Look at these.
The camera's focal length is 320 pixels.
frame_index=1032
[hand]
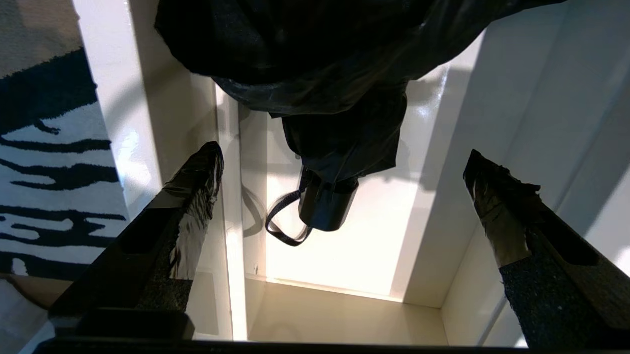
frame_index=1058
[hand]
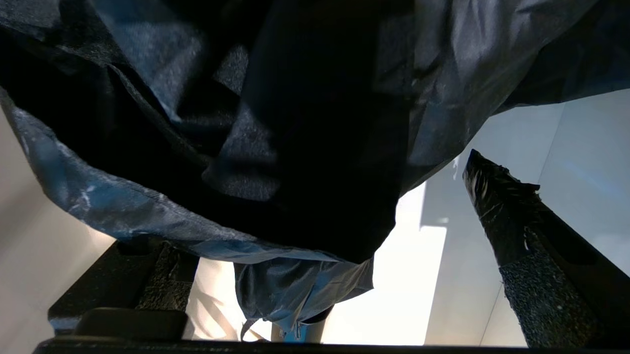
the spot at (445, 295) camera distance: 0.219 m
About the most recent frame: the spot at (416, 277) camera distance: 0.218 m
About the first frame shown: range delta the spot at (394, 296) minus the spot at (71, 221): -0.381 m
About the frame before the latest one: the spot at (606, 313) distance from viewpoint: 0.063 m
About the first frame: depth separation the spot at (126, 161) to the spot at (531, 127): 0.065 m
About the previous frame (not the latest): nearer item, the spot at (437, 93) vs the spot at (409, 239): The spot at (437, 93)
